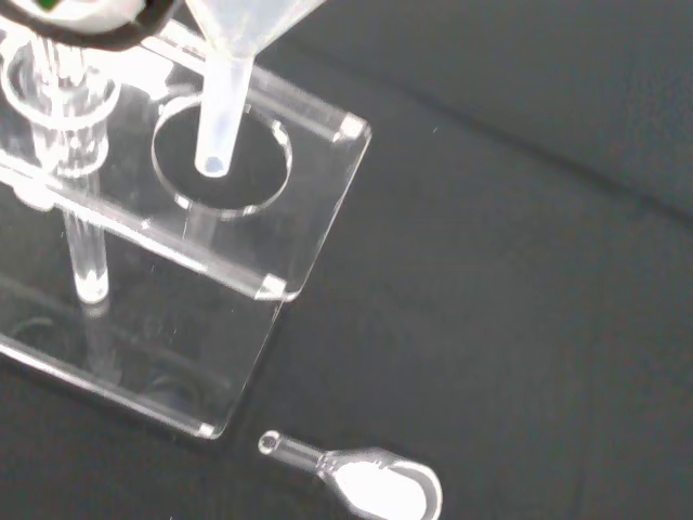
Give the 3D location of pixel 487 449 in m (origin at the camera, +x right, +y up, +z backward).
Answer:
(0.085, -0.116, -0.408)

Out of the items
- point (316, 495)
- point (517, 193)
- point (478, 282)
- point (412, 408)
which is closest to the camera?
point (316, 495)

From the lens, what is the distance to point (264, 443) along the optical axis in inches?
14.48

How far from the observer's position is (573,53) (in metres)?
0.587

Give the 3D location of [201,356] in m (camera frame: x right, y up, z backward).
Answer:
(-0.085, -0.055, -0.379)

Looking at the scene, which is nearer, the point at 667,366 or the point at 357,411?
the point at 357,411

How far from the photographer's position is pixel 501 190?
49.8 cm

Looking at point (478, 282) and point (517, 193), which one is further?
point (517, 193)

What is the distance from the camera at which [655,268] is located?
0.510 metres

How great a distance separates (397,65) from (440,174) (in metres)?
0.100

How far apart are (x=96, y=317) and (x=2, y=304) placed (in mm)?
48

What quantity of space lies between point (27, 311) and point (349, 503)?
0.204 meters

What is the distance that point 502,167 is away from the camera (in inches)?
19.99

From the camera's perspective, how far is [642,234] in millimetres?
521

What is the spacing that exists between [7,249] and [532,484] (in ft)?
1.103

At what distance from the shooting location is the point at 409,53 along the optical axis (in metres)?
0.529

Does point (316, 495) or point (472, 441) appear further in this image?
point (472, 441)

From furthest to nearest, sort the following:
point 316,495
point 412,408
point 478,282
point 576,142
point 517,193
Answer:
point 576,142 → point 517,193 → point 478,282 → point 412,408 → point 316,495

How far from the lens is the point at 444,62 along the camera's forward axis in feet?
1.758

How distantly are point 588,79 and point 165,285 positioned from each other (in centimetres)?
40.5

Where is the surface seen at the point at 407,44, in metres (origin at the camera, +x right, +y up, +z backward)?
(0.046, 0.173, -0.532)

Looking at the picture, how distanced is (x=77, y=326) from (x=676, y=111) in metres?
0.524

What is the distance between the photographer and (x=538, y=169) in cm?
51.8
